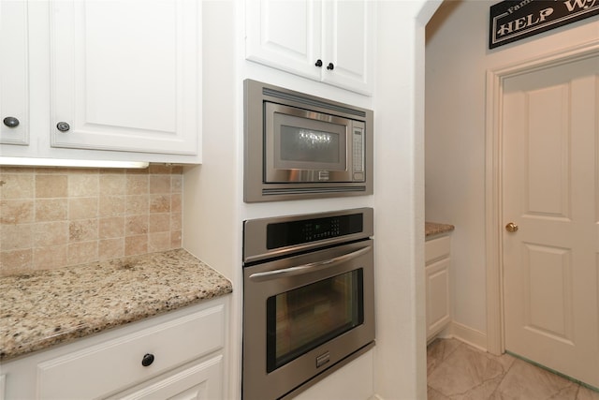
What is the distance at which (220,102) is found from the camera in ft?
3.49

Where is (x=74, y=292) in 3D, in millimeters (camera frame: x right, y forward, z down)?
(-752, 918, 310)

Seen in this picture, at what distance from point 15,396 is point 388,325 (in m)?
1.38

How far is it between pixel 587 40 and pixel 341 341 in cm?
214

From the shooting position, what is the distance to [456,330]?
2.18m

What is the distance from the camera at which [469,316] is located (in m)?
2.11

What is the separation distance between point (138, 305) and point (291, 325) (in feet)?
1.92

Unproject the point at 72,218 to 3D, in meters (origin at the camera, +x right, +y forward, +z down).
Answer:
(-0.98, 1.19, 0.08)

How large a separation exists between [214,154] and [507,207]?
202cm

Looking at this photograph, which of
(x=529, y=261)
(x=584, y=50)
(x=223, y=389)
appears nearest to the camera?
(x=223, y=389)

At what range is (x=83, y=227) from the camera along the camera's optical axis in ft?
3.98

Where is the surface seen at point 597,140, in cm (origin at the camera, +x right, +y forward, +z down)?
(173, 159, -35)

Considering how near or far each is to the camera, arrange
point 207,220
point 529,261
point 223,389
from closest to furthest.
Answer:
point 223,389 → point 207,220 → point 529,261

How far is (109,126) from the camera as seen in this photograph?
968 mm

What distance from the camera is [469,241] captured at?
2.09 m

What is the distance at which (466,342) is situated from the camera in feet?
6.94

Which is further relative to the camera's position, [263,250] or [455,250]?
[455,250]

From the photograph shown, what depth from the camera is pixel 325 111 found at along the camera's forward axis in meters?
1.19

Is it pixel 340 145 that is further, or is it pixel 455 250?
pixel 455 250

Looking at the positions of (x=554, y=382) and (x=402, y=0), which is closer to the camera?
(x=402, y=0)

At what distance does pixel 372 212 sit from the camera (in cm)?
143

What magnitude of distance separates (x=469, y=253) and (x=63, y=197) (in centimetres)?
251

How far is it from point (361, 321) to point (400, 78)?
3.93 feet
